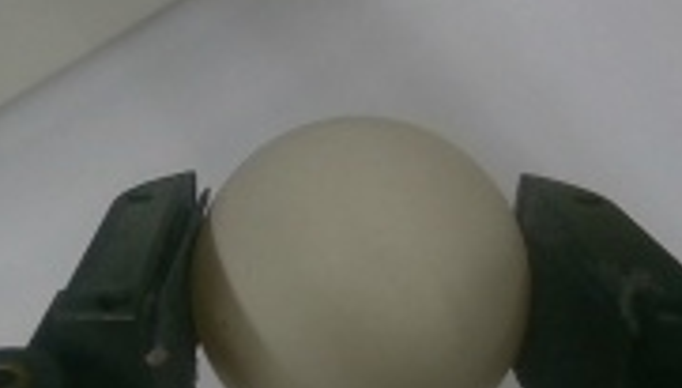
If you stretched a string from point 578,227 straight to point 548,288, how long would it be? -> They're about 0.7 cm apart.
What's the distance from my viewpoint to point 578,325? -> Close to 8.5 cm.
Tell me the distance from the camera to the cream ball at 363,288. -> Depth: 8.8 cm.
